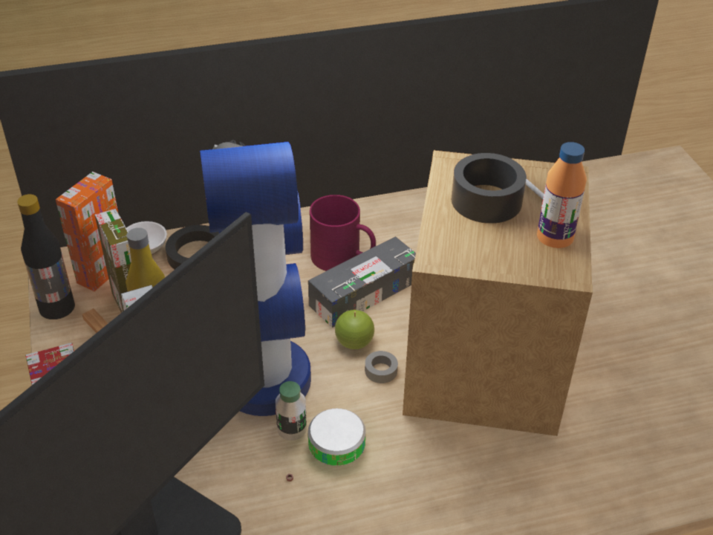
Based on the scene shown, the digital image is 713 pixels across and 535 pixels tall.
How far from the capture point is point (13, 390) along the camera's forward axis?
2.646 metres

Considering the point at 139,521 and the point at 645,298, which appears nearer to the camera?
the point at 139,521

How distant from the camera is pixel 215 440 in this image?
142.0 cm

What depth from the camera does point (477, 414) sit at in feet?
4.694

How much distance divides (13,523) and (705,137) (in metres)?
3.201

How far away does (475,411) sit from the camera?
1.426m

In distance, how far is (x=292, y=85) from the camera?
6.234 feet

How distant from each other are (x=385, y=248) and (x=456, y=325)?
1.220 feet

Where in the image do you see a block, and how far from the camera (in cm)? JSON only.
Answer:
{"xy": [94, 320], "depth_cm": 158.6}

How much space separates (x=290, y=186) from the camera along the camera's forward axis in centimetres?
124.0

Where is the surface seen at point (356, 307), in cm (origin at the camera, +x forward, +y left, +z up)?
(160.7, -0.1, -6.7)

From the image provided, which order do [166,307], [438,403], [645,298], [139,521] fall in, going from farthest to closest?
[645,298] → [438,403] → [139,521] → [166,307]

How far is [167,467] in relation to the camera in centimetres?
122.0

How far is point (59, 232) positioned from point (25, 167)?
17.4cm

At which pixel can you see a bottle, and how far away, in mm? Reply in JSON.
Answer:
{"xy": [290, 412], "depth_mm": 1379}

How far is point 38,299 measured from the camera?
1.577 meters

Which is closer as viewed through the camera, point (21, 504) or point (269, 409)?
point (21, 504)

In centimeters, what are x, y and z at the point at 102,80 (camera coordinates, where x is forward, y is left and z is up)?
(178.0, 47.6, 34.9)

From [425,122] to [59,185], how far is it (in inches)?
30.38
